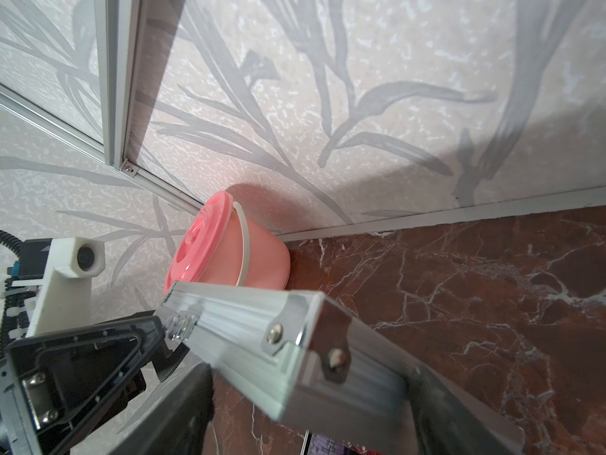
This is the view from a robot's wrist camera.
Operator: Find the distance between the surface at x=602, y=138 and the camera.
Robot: 0.206 m
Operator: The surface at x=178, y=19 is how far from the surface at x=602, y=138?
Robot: 0.394 m
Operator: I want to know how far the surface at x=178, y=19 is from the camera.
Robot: 0.258 m
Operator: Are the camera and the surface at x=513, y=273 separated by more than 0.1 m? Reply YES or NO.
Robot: YES
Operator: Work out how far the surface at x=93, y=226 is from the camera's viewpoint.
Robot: 0.589 m
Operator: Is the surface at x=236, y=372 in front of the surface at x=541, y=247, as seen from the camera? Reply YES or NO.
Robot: YES
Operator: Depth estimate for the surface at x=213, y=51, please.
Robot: 0.277 m
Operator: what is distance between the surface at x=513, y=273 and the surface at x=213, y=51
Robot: 0.371 m
